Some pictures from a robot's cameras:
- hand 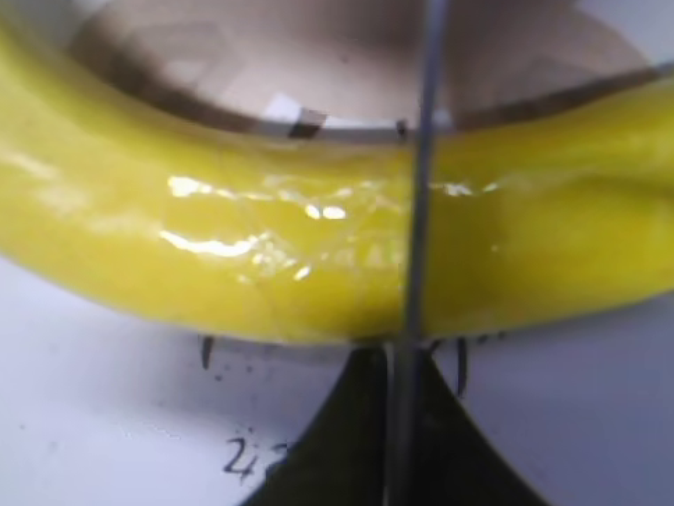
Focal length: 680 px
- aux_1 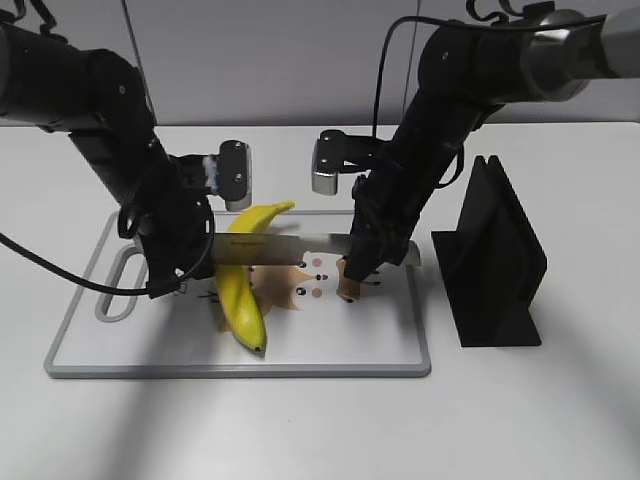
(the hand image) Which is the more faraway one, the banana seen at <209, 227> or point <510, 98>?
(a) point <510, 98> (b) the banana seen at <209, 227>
(a)
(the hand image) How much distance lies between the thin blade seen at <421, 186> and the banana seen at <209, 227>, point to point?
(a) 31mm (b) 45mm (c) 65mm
(a)
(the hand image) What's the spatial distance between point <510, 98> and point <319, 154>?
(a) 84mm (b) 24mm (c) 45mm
(c)
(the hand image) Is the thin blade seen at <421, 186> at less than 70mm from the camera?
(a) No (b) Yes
(a)
